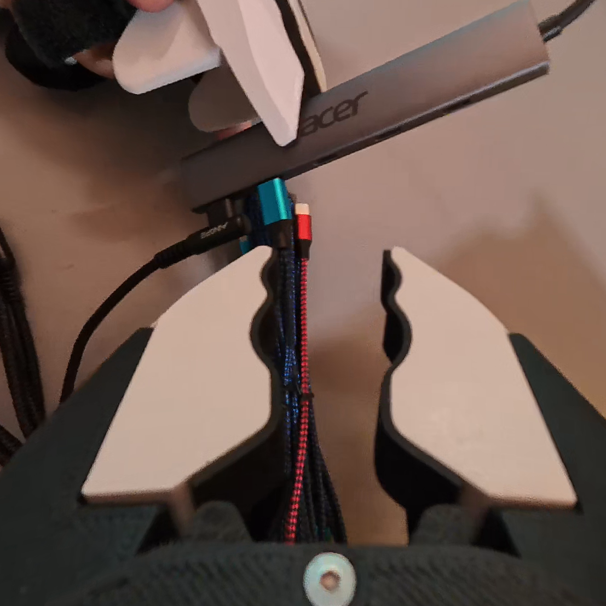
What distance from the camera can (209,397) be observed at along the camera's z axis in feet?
0.27

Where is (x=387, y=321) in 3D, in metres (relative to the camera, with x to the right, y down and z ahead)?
(0.021, 0.004, 0.106)

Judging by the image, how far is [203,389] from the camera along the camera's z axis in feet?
0.27

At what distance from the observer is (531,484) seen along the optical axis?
6.5 cm

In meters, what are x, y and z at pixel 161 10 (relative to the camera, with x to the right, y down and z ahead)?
(-0.045, -0.095, 0.140)

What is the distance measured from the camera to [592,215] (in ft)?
0.77

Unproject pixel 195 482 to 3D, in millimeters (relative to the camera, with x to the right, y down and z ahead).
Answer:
(-15, 26, 68)

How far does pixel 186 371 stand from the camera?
0.09 m

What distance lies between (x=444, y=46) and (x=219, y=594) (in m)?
0.14

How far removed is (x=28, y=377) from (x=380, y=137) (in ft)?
0.55

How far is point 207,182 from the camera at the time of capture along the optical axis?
15.5 cm

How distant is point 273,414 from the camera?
77 mm

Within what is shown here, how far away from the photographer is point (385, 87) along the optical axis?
0.416 feet

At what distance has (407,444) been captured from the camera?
71 mm

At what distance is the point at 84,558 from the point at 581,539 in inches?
2.55
